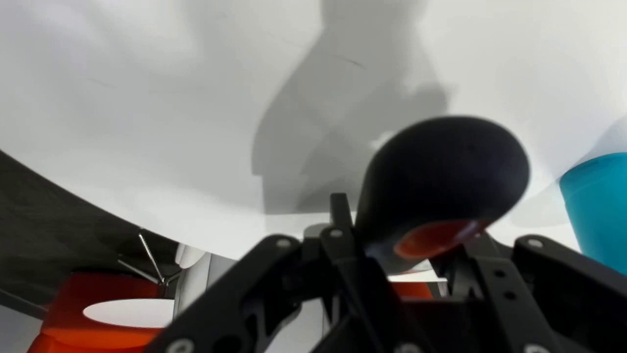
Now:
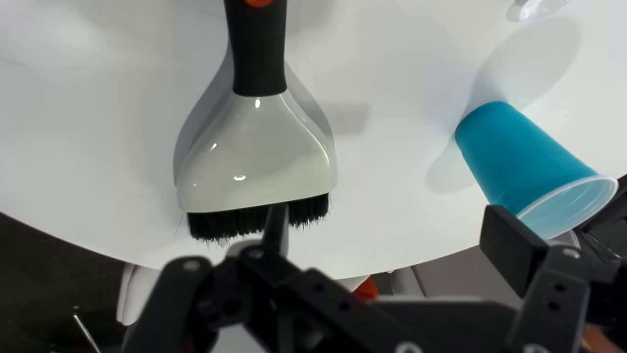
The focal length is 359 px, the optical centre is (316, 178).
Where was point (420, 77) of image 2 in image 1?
[539, 123]
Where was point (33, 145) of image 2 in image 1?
[117, 153]
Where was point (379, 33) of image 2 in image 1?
[506, 78]
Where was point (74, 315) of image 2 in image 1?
[139, 234]
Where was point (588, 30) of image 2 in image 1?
out of view
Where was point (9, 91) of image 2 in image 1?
[99, 108]
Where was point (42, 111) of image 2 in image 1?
[128, 126]
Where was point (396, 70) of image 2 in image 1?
[512, 115]
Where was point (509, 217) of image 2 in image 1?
on the gripper
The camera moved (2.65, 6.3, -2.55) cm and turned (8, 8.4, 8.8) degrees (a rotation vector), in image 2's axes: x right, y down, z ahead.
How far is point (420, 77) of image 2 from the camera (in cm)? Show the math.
Same point in image 1: (539, 123)
Lens distortion: small
With the camera's turn undone = (539, 123) rotated by (-8, -8.4, -8.8) degrees = (463, 149)
Disparity in y = 149 - 77 = 72 px
Pixels from centre = 149 - 178 = -29 px
Depth = (focal length * move down - pixels from centre * move ahead) / disparity = (359 * 6.3 - (-29) * (-2.55)) / 72 = (2261.7 - 73.95) / 72 = 2187.75 / 72 = 30.4 cm
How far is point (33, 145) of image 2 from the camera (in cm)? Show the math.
Same point in image 1: (117, 153)
Lens distortion: small
With the camera's turn undone = (117, 153) rotated by (-8, -8.4, -8.8) degrees = (42, 242)
Disparity in y = 242 - 145 = 97 px
Pixels from centre = 242 - 178 = 64 px
Depth = (focal length * move down - pixels from centre * move ahead) / disparity = (359 * 6.3 - 64 * (-2.55)) / 97 = (2261.7 - (-163.2)) / 97 = 2424.9 / 97 = 25.0 cm
